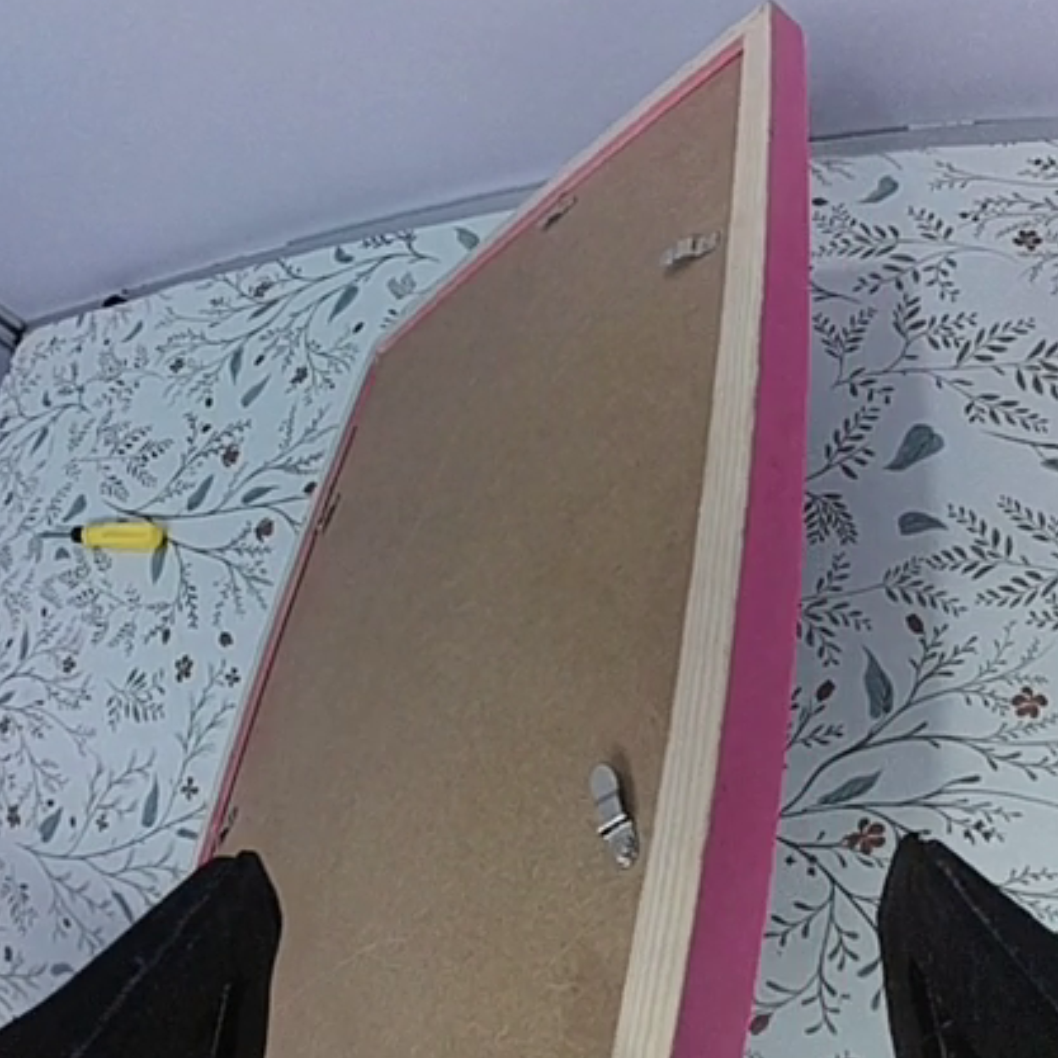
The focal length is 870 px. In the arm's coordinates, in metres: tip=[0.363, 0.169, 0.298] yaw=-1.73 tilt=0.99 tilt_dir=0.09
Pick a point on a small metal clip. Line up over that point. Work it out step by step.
Small metal clip: pixel (617, 833)
Going straight down, the gripper lands at: (686, 898)
Offset right in the image ≈ -0.017 m
Offset up in the image ≈ 0.013 m
Image right, in the arm's axes = (cos(yaw), sin(yaw)) = (cos(-1.73), sin(-1.73)) = (-0.159, -0.987)
Image up, in the arm's axes = (-sin(yaw), cos(yaw)) = (0.987, -0.159)
Move = offset right × image right + offset up × image up = -0.017 × (-0.159, -0.987) + 0.013 × (0.987, -0.159) = (0.016, 0.015) m
New position = tip + move = (0.363, 0.169) + (0.016, 0.015) = (0.379, 0.184) m
Length of the move = √(0.016² + 0.015²) = 0.022 m
Lined up already (within 0.02 m)? 0.022 ≥ 0.02, so no
